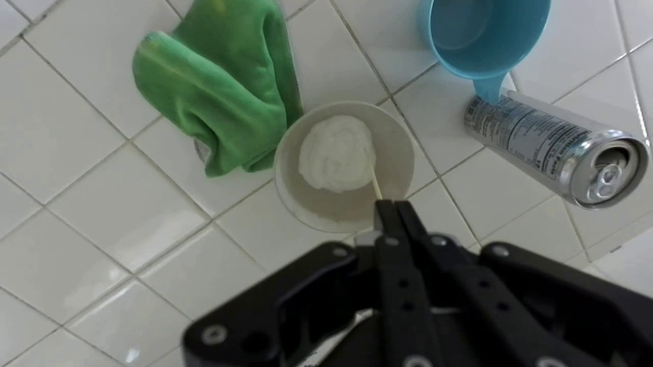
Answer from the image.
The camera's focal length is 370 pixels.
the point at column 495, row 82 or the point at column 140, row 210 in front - The point at column 495, row 82.
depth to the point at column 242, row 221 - 40.4 centimeters.
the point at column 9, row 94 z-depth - 31.9 centimeters.
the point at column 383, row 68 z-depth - 35.2 centimeters.
